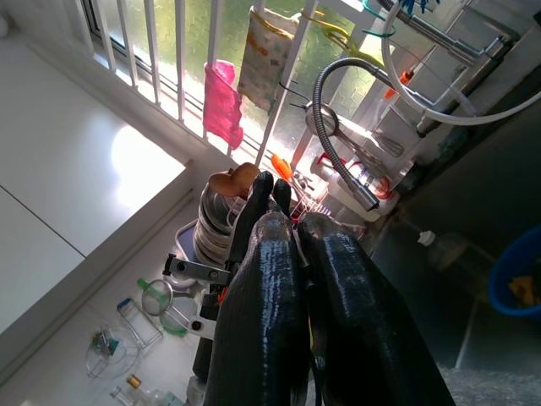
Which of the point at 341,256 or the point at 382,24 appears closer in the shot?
the point at 341,256

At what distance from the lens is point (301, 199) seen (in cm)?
89.2

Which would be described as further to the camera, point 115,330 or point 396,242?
point 115,330

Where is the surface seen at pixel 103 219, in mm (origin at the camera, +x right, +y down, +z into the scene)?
(-517, 66, 1043)

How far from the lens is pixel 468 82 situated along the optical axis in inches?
17.93

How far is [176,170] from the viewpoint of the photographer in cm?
116.5

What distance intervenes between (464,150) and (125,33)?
98.4 centimetres

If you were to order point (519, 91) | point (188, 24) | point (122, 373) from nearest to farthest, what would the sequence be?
point (519, 91) < point (188, 24) < point (122, 373)

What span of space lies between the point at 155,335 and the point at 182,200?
0.500 m

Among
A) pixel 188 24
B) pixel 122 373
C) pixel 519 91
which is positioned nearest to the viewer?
pixel 519 91

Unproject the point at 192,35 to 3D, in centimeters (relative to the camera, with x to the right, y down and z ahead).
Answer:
(-20.7, -43.7, 89.8)

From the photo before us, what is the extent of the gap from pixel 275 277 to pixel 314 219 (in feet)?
0.087

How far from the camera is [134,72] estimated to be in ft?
3.601

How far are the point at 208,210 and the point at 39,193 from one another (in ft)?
1.822

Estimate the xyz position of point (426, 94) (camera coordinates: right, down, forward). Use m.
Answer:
(0.256, -0.169, 0.545)

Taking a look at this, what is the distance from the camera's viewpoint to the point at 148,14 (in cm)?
90.7

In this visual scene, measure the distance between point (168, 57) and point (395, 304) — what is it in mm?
1122

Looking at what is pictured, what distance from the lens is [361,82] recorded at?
682mm

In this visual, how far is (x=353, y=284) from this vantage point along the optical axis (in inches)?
2.43

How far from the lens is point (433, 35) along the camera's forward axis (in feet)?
1.482

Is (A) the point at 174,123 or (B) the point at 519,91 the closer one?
(B) the point at 519,91

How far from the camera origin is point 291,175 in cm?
89.1

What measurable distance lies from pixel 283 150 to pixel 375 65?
0.398 metres
